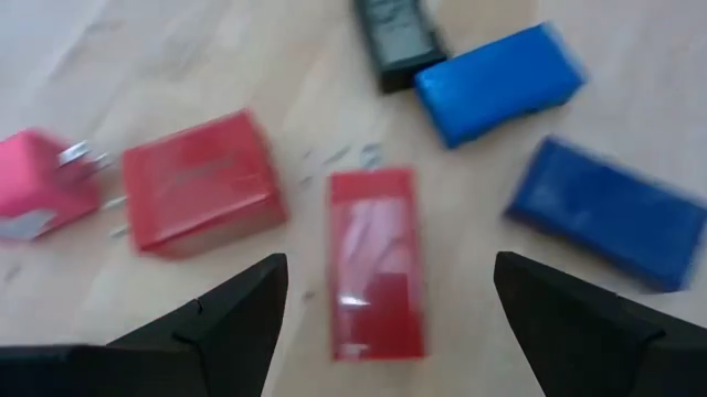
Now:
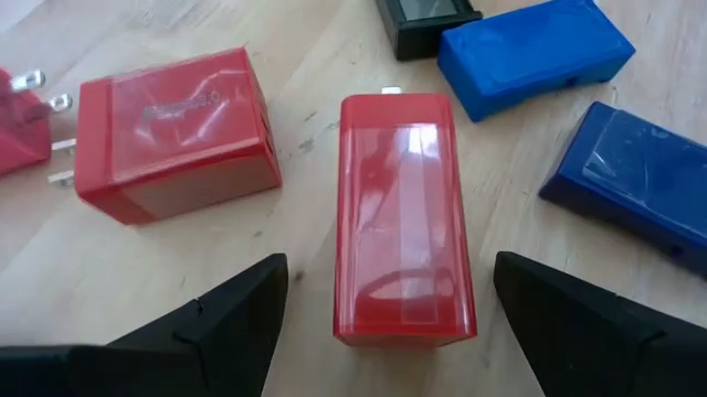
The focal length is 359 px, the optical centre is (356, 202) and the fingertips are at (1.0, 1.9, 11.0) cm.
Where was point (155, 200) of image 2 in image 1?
[192, 244]
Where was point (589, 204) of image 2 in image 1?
[540, 225]
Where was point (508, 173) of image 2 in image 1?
[478, 195]
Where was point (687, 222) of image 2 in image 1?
[613, 244]
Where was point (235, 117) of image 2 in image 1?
[247, 176]
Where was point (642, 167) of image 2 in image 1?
[579, 197]
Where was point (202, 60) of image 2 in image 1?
[215, 125]
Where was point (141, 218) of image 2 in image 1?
[182, 257]
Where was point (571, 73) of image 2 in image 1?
[528, 107]
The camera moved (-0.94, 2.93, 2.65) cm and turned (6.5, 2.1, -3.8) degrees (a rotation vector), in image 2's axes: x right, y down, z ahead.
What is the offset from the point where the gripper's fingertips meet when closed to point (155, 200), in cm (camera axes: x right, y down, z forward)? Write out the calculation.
In image 1: (192, 244)
Lens distortion: small
With the camera's turn undone = (192, 244) rotated by (-6.5, -2.1, 3.8) degrees = (169, 275)
Shift in y = 275 - 200 = 75 px
Pixels from centre = 275 - 202 = 73 px
Depth = (focal length × move down - pixels from centre × move ahead) / shift = (359 × 2.93 - 73 × 2.65) / 75 = (1051.87 - 193.45) / 75 = 858.42 / 75 = 11.4 cm
Right of the camera = (x - centre x) × depth / focal length = (155 - 356) × 11.4 / 359 = -6.4 cm
Down from the camera = (y - centre y) × depth / focal length = (200 - 202) × 11.4 / 359 = -0.1 cm
From the fingertips = (right, down, depth) - fingertips = (-6.4, -0.1, 11.4) - (1.0, 1.9, 11.0) = (-7.4, -2.0, 0.4) cm
If I closed now, would that point be between the fingertips? no
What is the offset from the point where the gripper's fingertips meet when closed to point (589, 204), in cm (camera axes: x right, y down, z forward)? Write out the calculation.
In image 1: (540, 225)
Lens distortion: small
With the camera's turn undone = (540, 225) rotated by (-6.5, -2.1, 3.8) degrees = (523, 277)
Shift in y = 277 - 204 = 73 px
Pixels from centre = 277 - 202 = 75 px
Depth = (focal length × move down - pixels from centre × move ahead) / shift = (359 × 2.93 - 75 × 2.65) / 73 = (1051.87 - 198.75) / 73 = 853.12 / 73 = 11.7 cm
Right of the camera = (x - centre x) × depth / focal length = (589 - 356) × 11.7 / 359 = 7.6 cm
Down from the camera = (y - centre y) × depth / focal length = (204 - 202) × 11.7 / 359 = 0.1 cm
From the fingertips = (right, down, depth) - fingertips = (7.6, 0.1, 11.7) - (1.0, 1.9, 11.0) = (6.6, -1.8, 0.7) cm
If I closed now, would that point be between the fingertips? no
